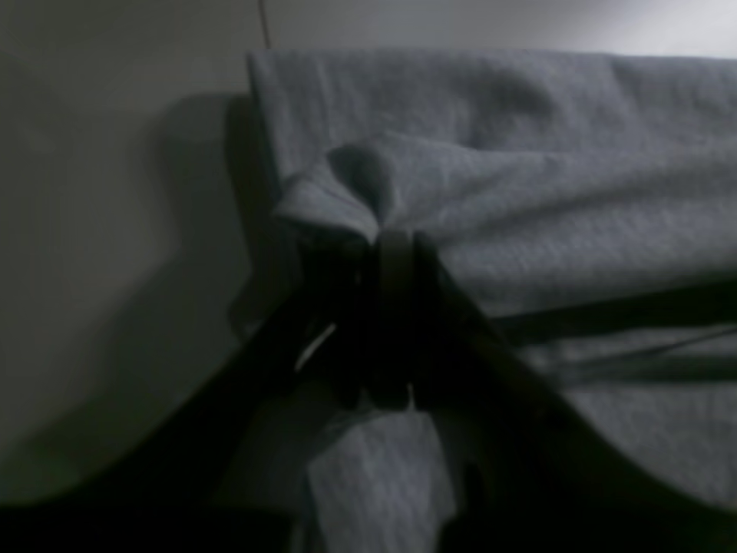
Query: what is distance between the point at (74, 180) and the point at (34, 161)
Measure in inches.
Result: 0.4 inches or so.
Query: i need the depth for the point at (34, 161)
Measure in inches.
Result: Approximately 4.8 inches.
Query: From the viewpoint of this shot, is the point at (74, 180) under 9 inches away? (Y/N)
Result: Y
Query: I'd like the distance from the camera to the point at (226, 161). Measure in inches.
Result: Looks like 5.3 inches.
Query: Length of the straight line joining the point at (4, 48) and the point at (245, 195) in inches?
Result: Estimated: 3.0 inches.
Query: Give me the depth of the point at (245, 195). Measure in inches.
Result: The depth is 5.3 inches.
